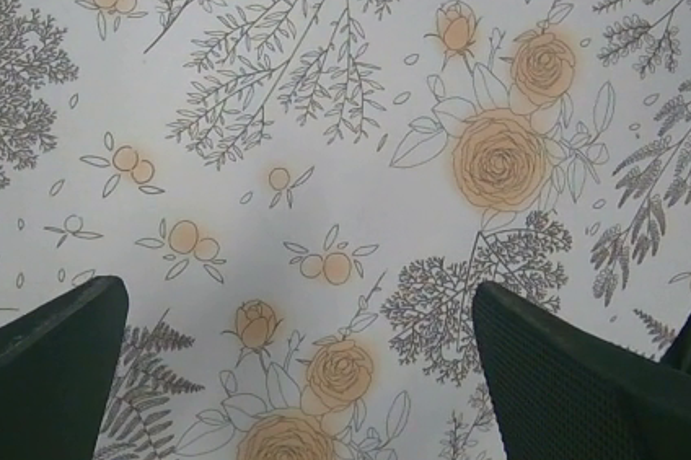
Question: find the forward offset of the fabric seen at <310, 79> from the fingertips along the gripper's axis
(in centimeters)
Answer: 11.5 cm.

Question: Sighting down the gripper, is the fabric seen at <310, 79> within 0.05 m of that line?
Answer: Yes.

